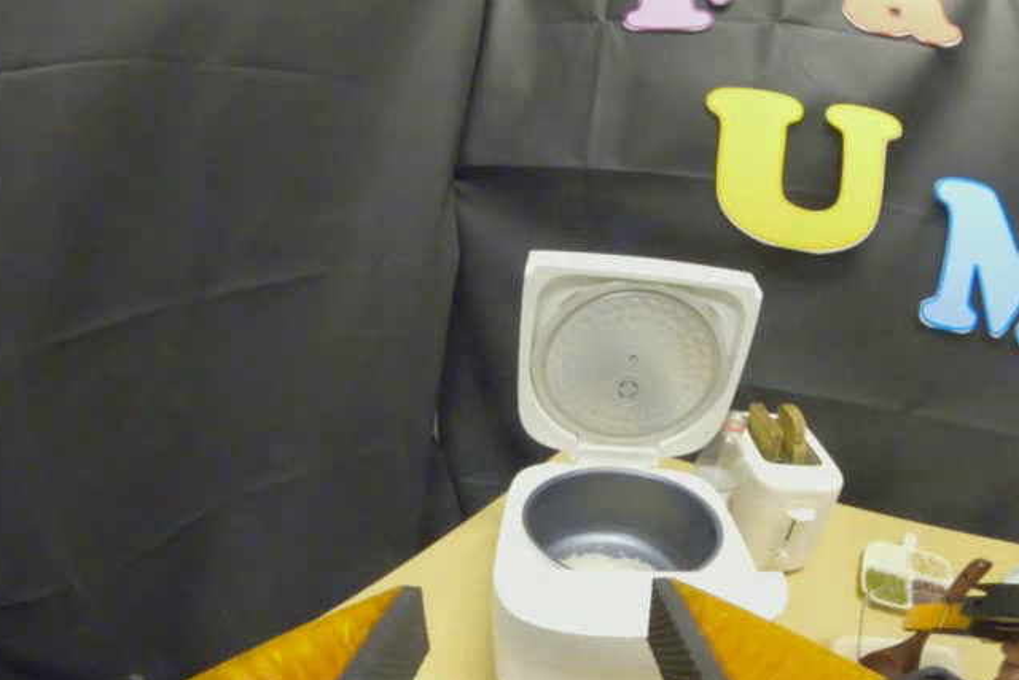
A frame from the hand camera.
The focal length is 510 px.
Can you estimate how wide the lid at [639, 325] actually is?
25.5 cm.
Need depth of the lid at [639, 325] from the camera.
54.0 cm.
